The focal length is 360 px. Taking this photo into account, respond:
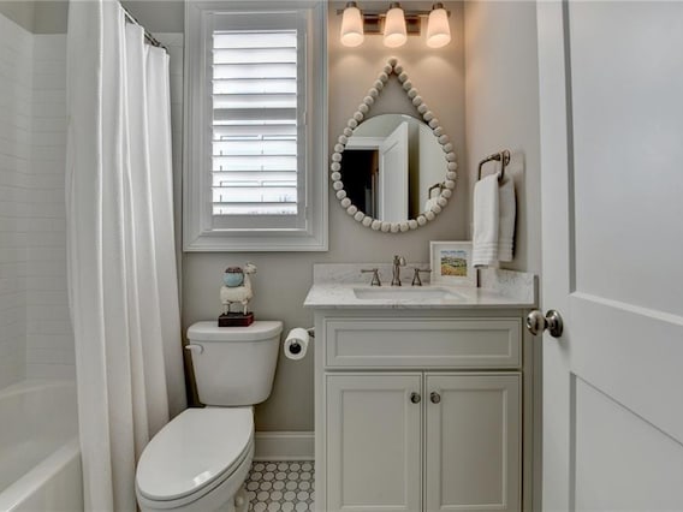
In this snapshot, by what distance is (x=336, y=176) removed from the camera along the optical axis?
6.11 feet

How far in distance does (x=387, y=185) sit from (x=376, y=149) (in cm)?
20

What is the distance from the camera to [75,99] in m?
1.23

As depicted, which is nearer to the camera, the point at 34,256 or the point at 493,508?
the point at 493,508

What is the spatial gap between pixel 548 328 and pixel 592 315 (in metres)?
0.14

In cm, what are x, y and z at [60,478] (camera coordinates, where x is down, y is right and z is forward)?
(71, -89, 114)

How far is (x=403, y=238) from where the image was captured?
1.89 m

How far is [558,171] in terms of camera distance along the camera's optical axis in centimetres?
80

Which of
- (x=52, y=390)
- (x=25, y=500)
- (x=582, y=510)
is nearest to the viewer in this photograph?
(x=582, y=510)

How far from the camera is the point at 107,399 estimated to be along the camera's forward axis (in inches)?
50.1

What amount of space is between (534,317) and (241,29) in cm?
195

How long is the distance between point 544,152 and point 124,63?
154 centimetres

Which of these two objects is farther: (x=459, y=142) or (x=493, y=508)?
(x=459, y=142)

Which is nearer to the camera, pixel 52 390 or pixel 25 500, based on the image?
pixel 25 500

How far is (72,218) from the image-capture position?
123cm

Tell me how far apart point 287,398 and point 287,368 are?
0.53 feet

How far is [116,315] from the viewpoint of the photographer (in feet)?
4.32

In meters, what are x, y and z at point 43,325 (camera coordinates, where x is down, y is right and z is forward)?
(0.32, -1.36, 1.64)

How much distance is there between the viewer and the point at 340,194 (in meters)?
1.86

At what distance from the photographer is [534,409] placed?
124 centimetres

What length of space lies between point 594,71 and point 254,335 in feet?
4.84

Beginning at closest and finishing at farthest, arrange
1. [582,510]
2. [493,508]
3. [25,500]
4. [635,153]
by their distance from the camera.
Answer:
1. [635,153]
2. [582,510]
3. [25,500]
4. [493,508]

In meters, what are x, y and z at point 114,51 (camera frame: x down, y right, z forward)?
(-0.76, -0.84, 1.34)
